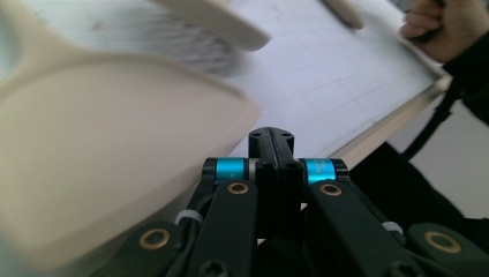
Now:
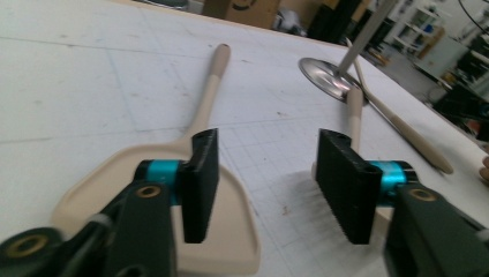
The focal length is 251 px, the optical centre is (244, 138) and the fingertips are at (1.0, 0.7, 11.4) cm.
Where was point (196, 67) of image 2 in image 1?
out of view
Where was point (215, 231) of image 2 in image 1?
out of view
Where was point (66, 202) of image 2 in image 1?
out of view
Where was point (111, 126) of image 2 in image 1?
out of view
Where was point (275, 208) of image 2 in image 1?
[80, 22]
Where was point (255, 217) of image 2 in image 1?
[36, 25]
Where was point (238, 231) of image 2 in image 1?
out of view
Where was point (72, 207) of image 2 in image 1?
out of view
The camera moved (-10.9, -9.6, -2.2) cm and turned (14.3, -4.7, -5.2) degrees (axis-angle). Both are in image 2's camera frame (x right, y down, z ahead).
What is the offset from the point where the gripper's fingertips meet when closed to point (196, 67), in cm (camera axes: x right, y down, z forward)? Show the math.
Same point in image 1: out of view, so can't triangulate
Depth by eye ≈ 31.1 cm
Right of the camera = (x - centre x) · depth / focal length = (196 - 244) · 31.1 / 251 = -5.9 cm
Down from the camera = (y - centre y) · depth / focal length = (67 - 138) · 31.1 / 251 = -8.8 cm
From the fingertips = (right, down, depth) - fingertips = (-5.9, -8.8, 31.1) - (1.0, 0.7, 11.4) = (-6.9, -9.5, 19.7) cm
Would closing now pinch that exact spot? no
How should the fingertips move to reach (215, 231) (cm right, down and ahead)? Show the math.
Same point in image 1: out of view, so can't triangulate
Depth by eye ≈ 15.2 cm
Right of the camera = (x - centre x) · depth / focal length = (215 - 244) · 15.2 / 251 = -1.8 cm
Down from the camera = (y - centre y) · depth / focal length = (231 - 138) · 15.2 / 251 = 5.6 cm
From the fingertips = (right, down, depth) - fingertips = (-1.8, 5.6, 15.2) - (1.0, 0.7, 11.4) = (-2.8, 4.9, 3.8) cm
Would closing now pinch that exact spot? no
